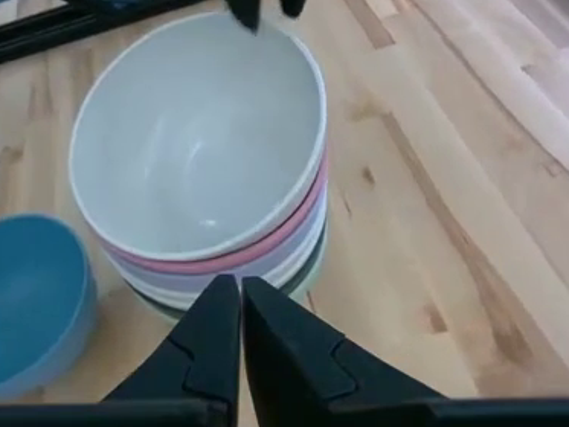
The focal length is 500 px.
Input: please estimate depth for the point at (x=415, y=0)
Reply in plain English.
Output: Close to 0.606 m.
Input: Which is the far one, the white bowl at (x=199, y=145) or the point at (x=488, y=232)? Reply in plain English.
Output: The point at (x=488, y=232), it's more distant.
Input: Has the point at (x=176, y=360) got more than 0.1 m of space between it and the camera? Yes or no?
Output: No
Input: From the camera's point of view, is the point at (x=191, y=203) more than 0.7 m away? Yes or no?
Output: No
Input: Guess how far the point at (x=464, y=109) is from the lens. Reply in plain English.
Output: Close to 0.497 m.
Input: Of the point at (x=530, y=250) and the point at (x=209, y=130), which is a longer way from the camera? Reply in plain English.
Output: It would be the point at (x=530, y=250).
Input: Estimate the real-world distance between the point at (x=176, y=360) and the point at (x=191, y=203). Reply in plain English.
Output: Just about 0.268 m.
